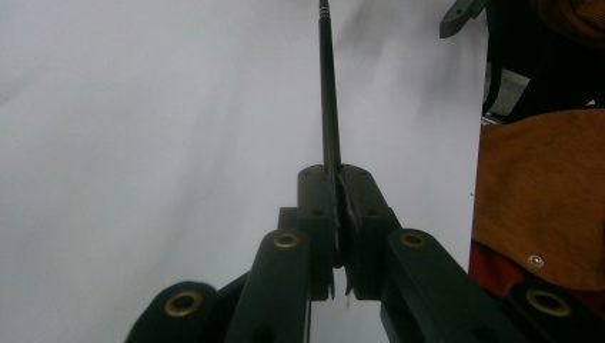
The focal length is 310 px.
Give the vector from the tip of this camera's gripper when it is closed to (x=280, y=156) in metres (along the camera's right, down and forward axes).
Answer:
(-0.025, -0.017, 0.091)

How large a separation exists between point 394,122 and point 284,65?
0.100 metres

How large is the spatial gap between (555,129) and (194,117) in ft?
1.101

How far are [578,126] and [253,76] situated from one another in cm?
31.3

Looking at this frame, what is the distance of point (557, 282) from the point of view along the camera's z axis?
228 millimetres

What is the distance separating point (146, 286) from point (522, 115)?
511 millimetres

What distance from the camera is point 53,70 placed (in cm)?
20.4

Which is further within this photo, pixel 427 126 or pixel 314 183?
pixel 427 126

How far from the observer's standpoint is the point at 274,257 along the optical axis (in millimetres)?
66

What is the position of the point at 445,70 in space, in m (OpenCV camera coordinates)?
(0.135, -0.095, 0.292)

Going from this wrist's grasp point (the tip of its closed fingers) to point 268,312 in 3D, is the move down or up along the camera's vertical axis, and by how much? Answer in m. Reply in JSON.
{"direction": "down", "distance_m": 0.016}

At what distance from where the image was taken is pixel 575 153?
28.1 centimetres

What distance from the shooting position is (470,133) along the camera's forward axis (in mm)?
253

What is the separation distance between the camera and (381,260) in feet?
0.256

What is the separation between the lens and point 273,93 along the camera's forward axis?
0.233 m

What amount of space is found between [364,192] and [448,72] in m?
0.254

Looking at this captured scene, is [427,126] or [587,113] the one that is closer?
[427,126]

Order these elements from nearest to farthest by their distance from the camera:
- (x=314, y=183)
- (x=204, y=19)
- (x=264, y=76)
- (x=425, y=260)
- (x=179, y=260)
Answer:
1. (x=425, y=260)
2. (x=314, y=183)
3. (x=179, y=260)
4. (x=264, y=76)
5. (x=204, y=19)

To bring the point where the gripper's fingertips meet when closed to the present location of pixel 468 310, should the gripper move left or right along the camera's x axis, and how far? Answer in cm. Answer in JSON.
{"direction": "right", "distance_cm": 1.8}

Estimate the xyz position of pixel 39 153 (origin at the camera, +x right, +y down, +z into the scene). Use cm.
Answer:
(-14.9, -1.0, 17.3)

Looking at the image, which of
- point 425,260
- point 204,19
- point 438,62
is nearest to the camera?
point 425,260

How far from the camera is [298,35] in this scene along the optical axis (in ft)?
0.905

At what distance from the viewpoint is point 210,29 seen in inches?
10.11

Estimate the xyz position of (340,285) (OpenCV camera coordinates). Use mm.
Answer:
(21, 63, 171)

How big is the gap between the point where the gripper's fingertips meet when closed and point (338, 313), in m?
0.083

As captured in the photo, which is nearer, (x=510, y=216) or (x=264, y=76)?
(x=264, y=76)

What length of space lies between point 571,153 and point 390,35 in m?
0.201
